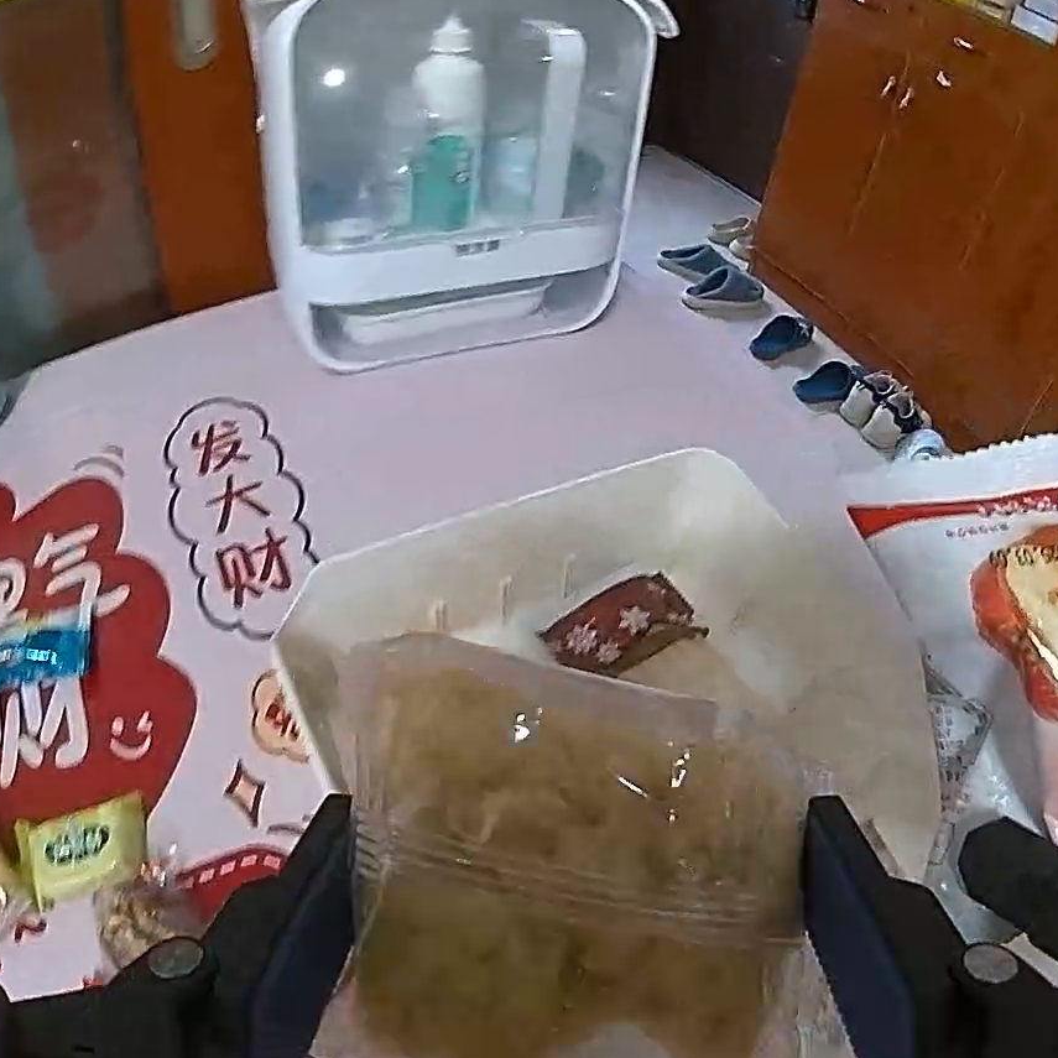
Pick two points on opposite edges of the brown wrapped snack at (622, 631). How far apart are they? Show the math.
True size ~ 4.7 cm
Edge pixels: (602, 589), (639, 668)
Apparent size = sqrt((639 - 602)**2 + (668 - 589)**2) = 87 px
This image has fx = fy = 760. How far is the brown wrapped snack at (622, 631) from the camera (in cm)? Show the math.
Depth = focal length * true size / apparent size = 760 * 4.7 / 87 = 41.1 cm
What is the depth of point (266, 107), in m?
0.359
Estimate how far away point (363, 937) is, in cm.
8.5
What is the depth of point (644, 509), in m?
0.403
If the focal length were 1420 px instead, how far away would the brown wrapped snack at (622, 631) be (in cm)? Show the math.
Depth = focal length * true size / apparent size = 1420 * 4.7 / 87 = 76.7 cm
